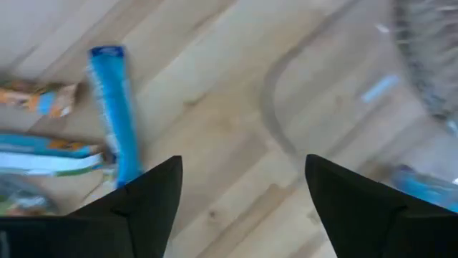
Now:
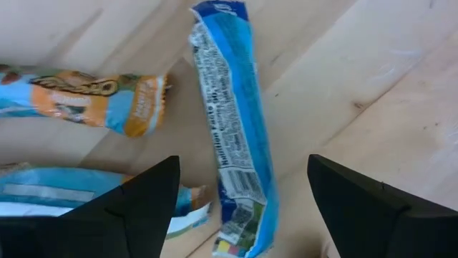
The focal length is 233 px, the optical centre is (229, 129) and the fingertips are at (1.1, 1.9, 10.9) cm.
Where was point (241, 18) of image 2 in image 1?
[116, 57]
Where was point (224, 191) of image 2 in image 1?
[112, 148]
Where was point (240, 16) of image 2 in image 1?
[117, 55]
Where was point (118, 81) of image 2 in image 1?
[47, 86]
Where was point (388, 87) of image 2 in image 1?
[203, 95]
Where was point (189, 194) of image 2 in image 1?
[89, 148]
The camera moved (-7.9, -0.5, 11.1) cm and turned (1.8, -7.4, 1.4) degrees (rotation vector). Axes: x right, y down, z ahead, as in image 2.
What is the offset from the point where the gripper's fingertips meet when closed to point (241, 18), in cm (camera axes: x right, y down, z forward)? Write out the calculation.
Match in image 1: (116, 57)
Lens distortion: small
Corrected for the turn = (116, 57) rotated by (-1.8, 7.4, -1.4) degrees = (150, 71)
Parallax in x = 150 - 241 = -91 px
Pixels from centre = 150 - 229 = -79 px
Depth = (focal length * move right - pixels from centre * move ahead) / parallax = (233 * (-7.9) - (-79) * 11.1) / (-91) = (-1840.7 - (-876.9)) / (-91) = -963.8 / (-91) = 10.6 cm
Right of the camera = (x - centre x) * depth / focal length = (241 - 229) * 10.6 / 233 = 0.5 cm
Down from the camera = (y - centre y) * depth / focal length = (18 - 129) * 10.6 / 233 = -5.0 cm
Offset = (right, down, depth) - fingertips = (0.5, -5.0, 10.6) - (1.1, 1.9, 10.9) = (-0.6, -6.9, -0.3) cm
Between the fingers? no
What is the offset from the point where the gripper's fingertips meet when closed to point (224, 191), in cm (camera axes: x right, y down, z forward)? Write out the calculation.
Match in image 1: (112, 148)
Lens distortion: small
Corrected for the turn = (112, 148) rotated by (-1.8, 7.4, -1.4) degrees = (148, 157)
Parallax in x = 148 - 224 = -76 px
Pixels from centre = 148 - 229 = -81 px
Depth = (focal length * move right - pixels from centre * move ahead) / parallax = (233 * (-7.9) - (-81) * 11.1) / (-76) = (-1840.7 - (-899.1)) / (-76) = -941.6 / (-76) = 12.4 cm
Right of the camera = (x - centre x) * depth / focal length = (224 - 229) * 12.4 / 233 = -0.3 cm
Down from the camera = (y - centre y) * depth / focal length = (191 - 129) * 12.4 / 233 = 3.3 cm
Offset = (right, down, depth) - fingertips = (-0.3, 3.3, 12.4) - (1.1, 1.9, 10.9) = (-1.4, 1.4, 1.5) cm
Between the fingers? no
